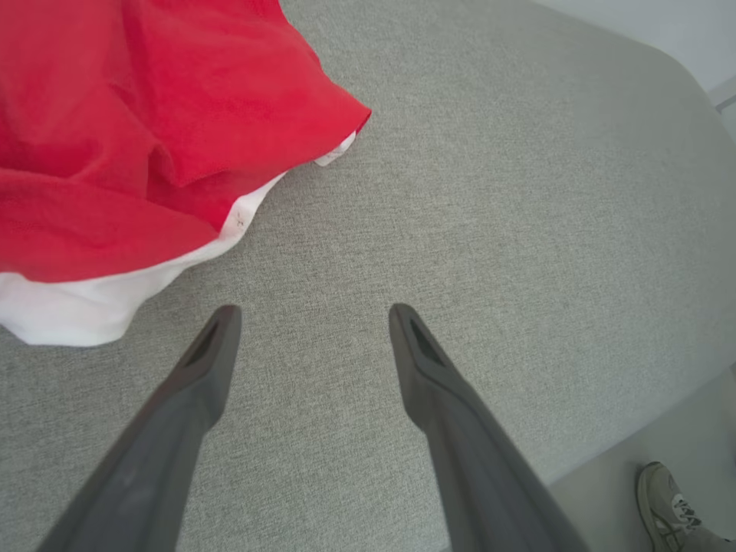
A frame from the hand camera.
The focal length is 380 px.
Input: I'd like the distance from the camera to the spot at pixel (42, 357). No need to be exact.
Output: 14 cm
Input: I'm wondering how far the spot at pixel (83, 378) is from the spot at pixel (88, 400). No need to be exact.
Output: 1 cm
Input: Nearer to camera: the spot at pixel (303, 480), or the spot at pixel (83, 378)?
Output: the spot at pixel (83, 378)
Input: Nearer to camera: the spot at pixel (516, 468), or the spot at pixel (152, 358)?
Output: the spot at pixel (516, 468)
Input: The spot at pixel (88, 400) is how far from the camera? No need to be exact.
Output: 14 cm
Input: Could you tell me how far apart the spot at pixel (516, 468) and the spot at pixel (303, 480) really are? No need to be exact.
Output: 13 cm
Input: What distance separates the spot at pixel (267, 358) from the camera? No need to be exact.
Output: 17 cm
